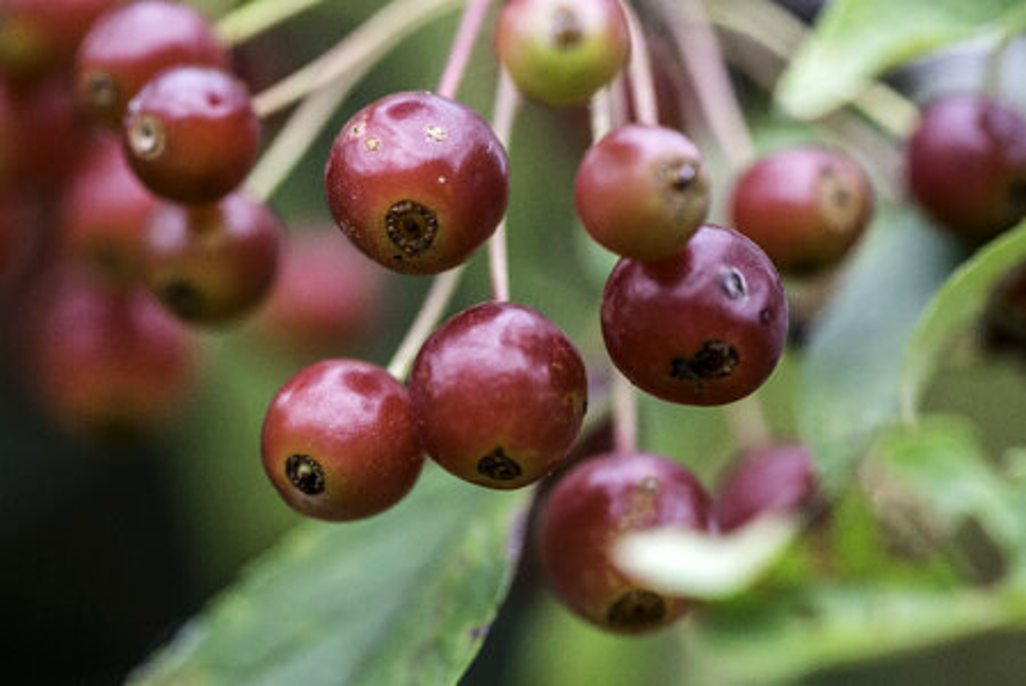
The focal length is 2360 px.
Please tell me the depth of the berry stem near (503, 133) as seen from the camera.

5.5 inches

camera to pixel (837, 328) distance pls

6.6 inches

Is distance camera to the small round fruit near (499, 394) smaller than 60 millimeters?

No

